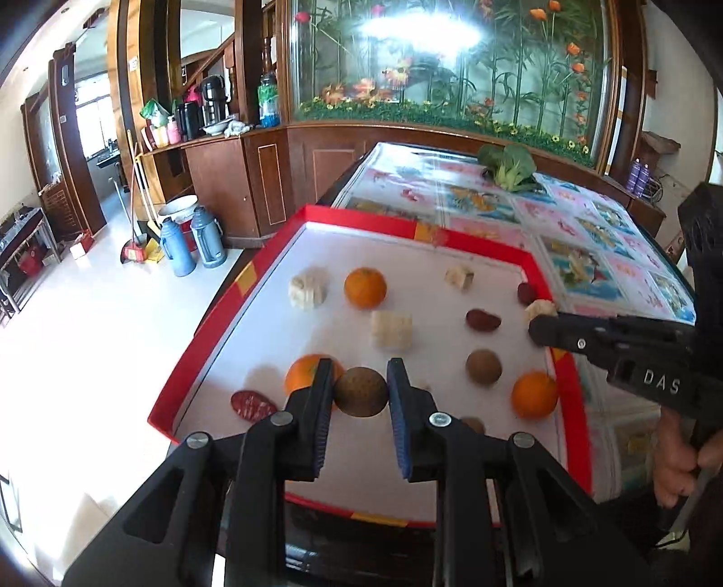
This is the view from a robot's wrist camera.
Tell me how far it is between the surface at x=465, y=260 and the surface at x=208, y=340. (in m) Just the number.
0.251
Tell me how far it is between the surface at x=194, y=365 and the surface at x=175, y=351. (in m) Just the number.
1.147
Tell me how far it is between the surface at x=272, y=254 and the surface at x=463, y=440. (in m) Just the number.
0.219
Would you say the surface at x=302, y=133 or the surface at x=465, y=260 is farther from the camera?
surface at x=302, y=133
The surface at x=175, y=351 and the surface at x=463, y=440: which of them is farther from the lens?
surface at x=175, y=351
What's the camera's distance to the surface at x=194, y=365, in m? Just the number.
0.153
